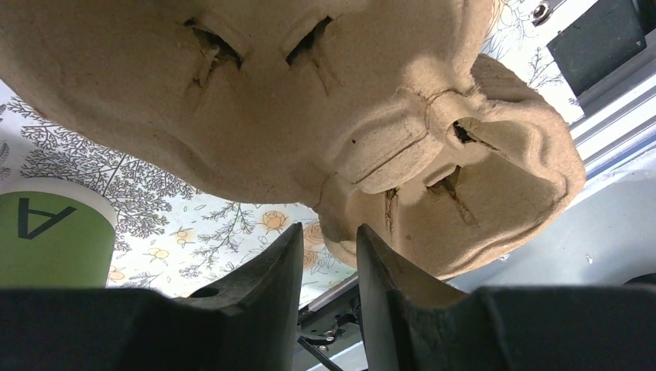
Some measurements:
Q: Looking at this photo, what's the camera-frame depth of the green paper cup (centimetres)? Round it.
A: Approximately 17 cm.
